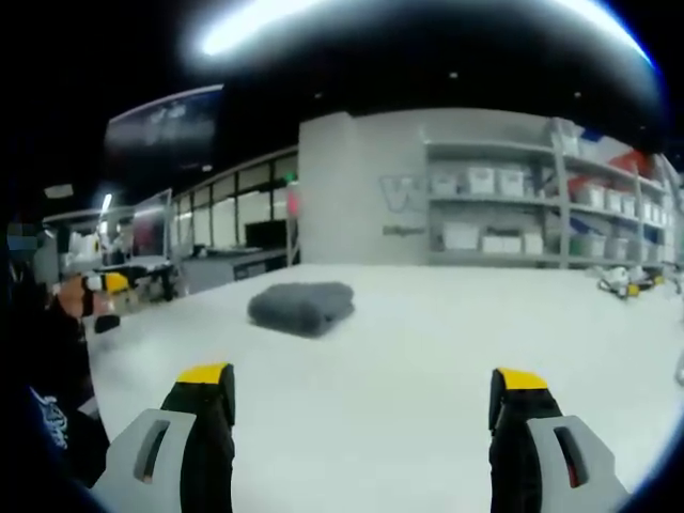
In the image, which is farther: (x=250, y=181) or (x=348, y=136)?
(x=250, y=181)

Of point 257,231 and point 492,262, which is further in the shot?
point 257,231

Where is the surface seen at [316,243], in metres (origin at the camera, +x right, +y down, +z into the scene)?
(-0.538, -0.320, 2.960)

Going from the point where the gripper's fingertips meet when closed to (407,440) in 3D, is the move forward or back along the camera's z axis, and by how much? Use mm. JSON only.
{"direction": "forward", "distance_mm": 31}

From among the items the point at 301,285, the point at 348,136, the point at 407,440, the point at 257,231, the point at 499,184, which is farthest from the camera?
the point at 257,231

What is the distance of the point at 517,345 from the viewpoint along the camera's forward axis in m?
0.288

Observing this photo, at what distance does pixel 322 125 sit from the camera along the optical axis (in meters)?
2.682

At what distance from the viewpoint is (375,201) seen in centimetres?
278.7

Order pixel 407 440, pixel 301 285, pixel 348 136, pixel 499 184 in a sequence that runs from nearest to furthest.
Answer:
pixel 407 440 → pixel 301 285 → pixel 499 184 → pixel 348 136

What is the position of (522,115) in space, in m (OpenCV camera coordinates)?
(2.207, -2.033, 1.907)

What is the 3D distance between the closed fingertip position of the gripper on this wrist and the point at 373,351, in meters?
0.221

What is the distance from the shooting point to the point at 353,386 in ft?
0.820

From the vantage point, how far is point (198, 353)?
11.68 inches

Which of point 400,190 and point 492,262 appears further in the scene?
point 400,190

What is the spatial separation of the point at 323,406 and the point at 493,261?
2.715 meters

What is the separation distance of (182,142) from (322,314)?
2.452ft

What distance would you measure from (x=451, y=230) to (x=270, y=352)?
7.256 ft

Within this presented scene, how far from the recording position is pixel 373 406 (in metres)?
0.211

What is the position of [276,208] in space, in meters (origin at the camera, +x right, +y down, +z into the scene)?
(-1.469, -1.056, 3.820)

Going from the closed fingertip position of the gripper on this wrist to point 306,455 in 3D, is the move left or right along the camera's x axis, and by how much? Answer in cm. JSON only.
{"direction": "left", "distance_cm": 5.6}

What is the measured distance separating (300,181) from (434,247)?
1.951 m

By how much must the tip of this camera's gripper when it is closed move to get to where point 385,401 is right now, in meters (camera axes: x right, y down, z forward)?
(0.020, 0.094, 0.092)

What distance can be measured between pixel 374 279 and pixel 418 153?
2.343 metres

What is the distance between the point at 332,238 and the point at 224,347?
264.1 centimetres

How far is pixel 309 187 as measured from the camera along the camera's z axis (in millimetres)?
2866

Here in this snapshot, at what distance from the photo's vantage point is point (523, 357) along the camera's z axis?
25.4cm

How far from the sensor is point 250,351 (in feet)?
1.075
